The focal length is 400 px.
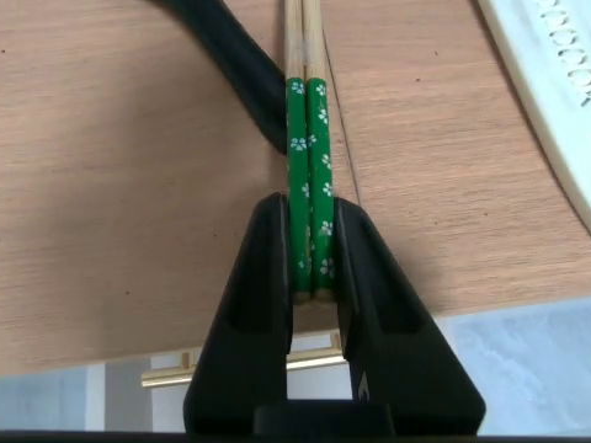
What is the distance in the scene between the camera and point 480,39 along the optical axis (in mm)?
183

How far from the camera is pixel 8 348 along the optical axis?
0.140 m

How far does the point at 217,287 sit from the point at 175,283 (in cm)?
1.5

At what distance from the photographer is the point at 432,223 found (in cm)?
16.2

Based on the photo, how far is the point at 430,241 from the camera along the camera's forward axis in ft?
0.522

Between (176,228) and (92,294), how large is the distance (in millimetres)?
38

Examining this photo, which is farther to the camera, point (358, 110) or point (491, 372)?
point (491, 372)

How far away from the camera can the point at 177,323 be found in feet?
0.474

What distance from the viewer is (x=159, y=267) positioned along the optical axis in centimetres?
14.6

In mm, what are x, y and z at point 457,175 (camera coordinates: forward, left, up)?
(168, -67, 19)

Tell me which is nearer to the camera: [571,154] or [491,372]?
[571,154]

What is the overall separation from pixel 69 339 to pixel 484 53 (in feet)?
0.682

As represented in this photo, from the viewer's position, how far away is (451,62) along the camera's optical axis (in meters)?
0.182

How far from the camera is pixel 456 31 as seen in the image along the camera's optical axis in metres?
0.183

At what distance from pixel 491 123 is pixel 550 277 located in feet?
0.220

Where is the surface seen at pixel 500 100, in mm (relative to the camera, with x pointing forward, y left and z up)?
(176, -88, 52)
